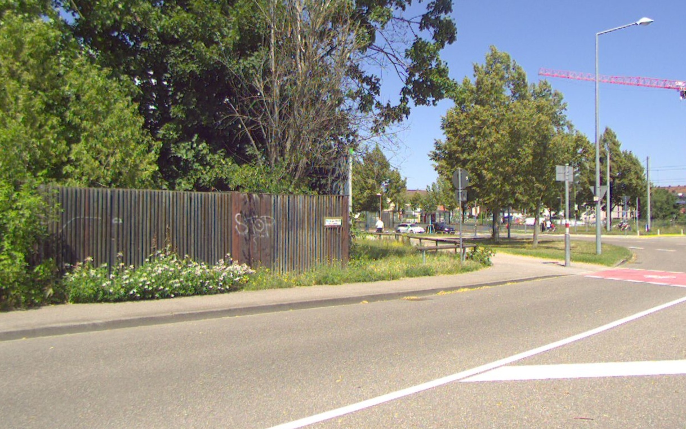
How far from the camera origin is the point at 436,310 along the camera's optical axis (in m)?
9.42

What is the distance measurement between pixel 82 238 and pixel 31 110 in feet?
9.60

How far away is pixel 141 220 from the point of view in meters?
11.0

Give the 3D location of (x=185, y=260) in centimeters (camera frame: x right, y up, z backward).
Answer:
(-329, -93, -1144)

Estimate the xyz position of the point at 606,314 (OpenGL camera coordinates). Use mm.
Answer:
(4107, -1497, -8938)

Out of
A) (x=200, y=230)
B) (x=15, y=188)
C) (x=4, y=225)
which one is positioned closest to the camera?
(x=4, y=225)

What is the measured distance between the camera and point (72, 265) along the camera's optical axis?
9.83 meters

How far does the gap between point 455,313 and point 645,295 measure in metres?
4.54

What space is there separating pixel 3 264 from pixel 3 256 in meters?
0.31

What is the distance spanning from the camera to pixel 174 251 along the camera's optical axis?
37.4ft

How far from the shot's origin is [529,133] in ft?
100

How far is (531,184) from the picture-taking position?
31094mm

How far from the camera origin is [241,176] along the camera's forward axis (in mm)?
13568

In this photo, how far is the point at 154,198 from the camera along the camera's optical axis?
1115cm

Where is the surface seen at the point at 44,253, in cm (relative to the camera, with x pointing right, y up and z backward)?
(-541, -68, -979)

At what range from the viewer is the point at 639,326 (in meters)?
7.97

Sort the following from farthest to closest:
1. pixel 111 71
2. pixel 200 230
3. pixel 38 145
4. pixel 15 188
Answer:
pixel 111 71 > pixel 200 230 > pixel 38 145 > pixel 15 188

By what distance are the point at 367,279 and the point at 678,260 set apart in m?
13.9

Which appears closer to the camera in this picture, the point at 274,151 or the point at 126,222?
the point at 126,222

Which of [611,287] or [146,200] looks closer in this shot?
[146,200]

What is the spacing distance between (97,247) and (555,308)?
844cm

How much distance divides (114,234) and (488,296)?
7477 mm
